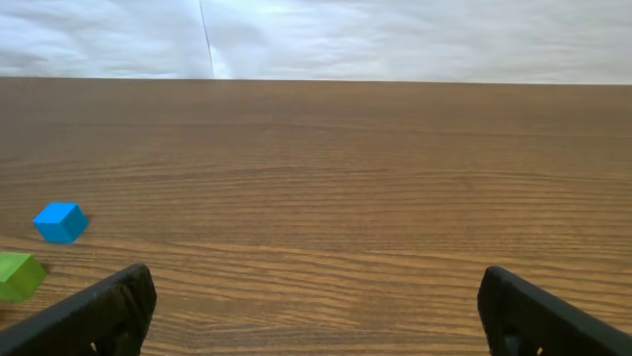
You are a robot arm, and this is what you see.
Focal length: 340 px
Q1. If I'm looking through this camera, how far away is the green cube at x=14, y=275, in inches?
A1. 9.8

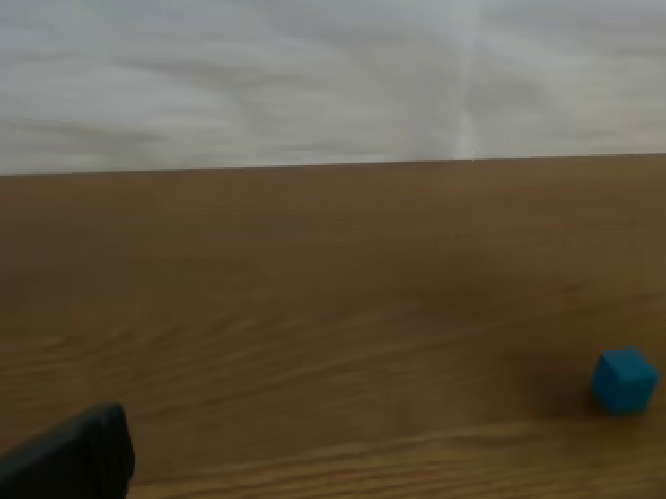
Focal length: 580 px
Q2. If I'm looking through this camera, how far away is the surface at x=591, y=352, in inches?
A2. 14.9

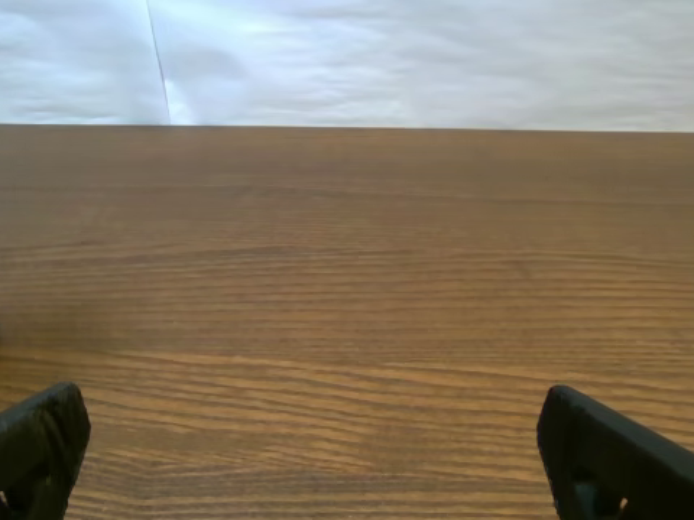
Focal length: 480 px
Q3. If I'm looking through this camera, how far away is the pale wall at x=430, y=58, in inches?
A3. 21.7

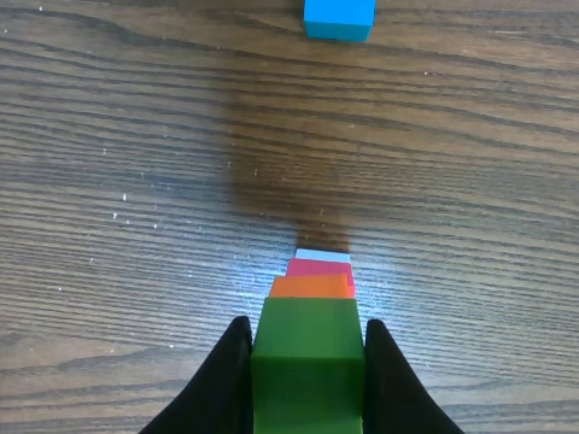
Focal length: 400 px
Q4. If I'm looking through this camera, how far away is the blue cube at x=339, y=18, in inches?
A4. 5.7

